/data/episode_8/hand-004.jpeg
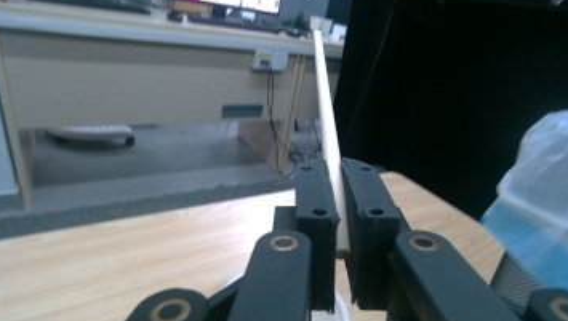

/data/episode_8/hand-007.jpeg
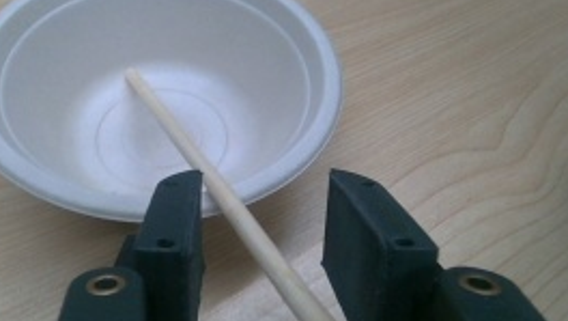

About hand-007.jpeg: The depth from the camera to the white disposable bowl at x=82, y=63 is 19 cm.
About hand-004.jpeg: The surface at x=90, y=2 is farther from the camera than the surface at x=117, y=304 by 111 cm.
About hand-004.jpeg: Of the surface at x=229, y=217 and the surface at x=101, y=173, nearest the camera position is the surface at x=229, y=217.
